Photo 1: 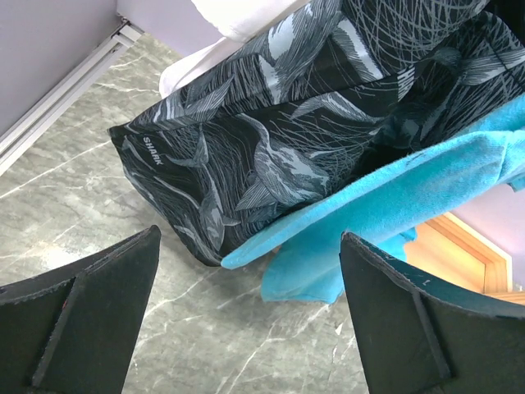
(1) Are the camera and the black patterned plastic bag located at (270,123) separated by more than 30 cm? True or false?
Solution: false
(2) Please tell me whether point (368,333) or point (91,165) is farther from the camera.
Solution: point (91,165)
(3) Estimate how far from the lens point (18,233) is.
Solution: 37 cm
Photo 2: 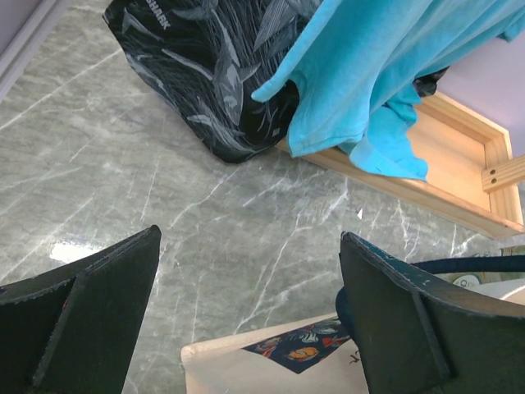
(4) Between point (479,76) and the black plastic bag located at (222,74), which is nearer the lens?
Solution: the black plastic bag located at (222,74)
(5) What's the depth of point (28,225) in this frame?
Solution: 34 cm
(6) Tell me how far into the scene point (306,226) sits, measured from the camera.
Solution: 47 cm
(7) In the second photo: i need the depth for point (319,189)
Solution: 50 cm
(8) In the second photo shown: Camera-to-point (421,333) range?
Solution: 7 cm
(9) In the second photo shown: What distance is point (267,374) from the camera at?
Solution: 25 cm
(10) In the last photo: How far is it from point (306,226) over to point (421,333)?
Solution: 40 cm
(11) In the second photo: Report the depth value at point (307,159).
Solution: 50 cm
